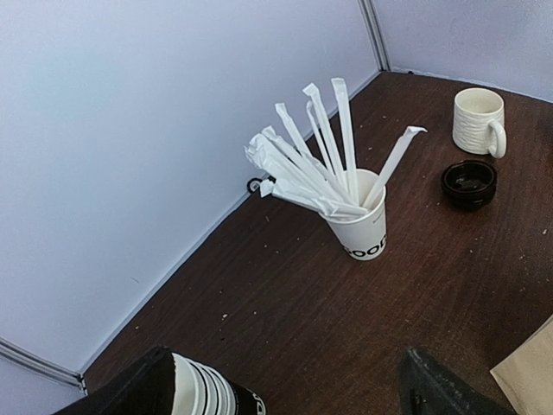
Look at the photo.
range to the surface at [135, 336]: 48.6 cm.
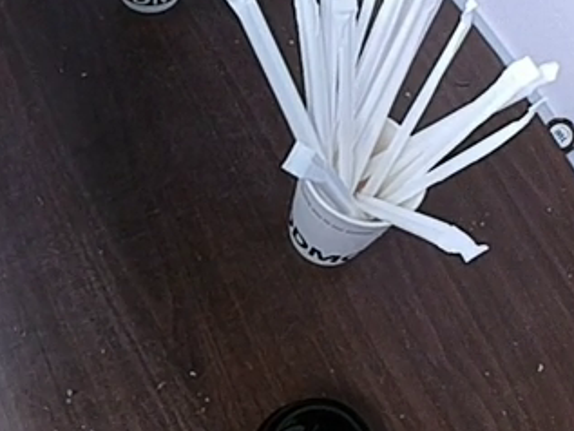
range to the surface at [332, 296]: 48.0 cm.
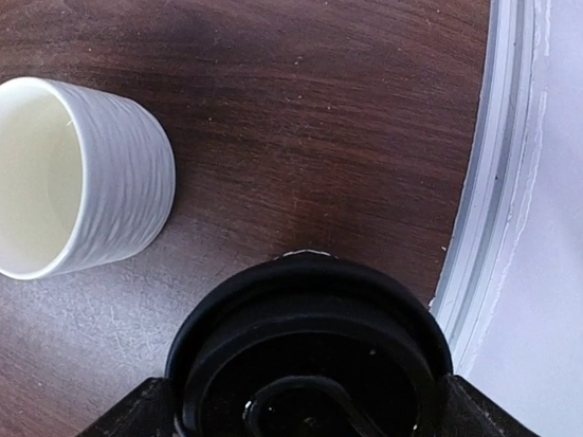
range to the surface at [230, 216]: 20.4 cm.
